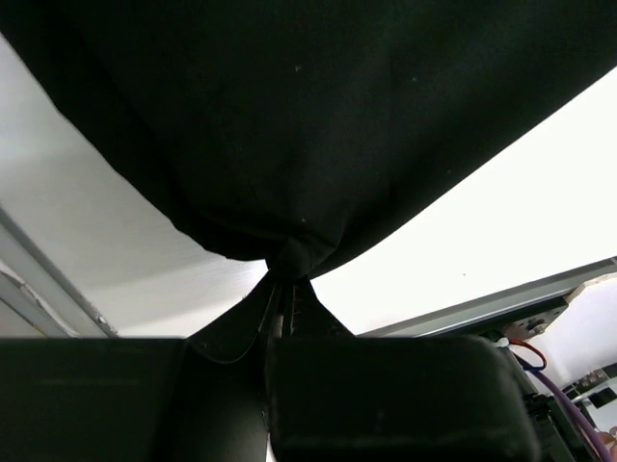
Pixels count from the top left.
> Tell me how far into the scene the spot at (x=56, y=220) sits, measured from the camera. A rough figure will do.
13 cm.
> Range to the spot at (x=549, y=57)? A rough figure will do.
14 cm.
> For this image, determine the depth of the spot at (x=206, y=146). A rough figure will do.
12 cm.
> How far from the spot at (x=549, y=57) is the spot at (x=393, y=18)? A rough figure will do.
7 cm.
